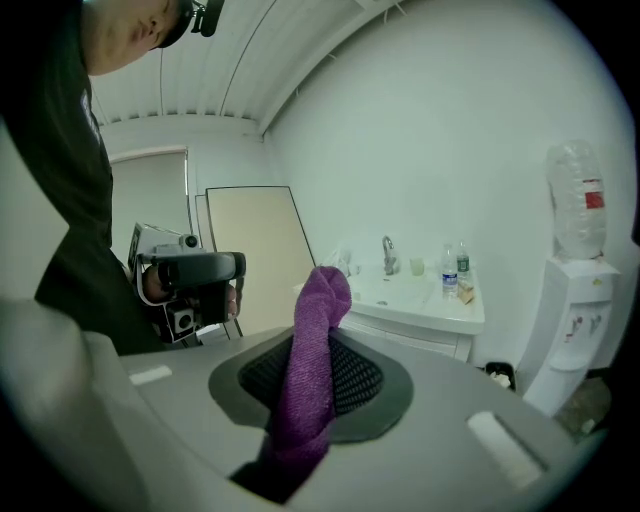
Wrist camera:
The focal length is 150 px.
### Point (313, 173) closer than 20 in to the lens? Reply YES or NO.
NO

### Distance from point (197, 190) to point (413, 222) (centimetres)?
197.3 cm

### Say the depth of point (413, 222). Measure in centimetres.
81.8 cm

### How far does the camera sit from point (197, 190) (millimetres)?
1277 mm

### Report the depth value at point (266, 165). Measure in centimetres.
175.7 cm

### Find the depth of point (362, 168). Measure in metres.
0.980 m

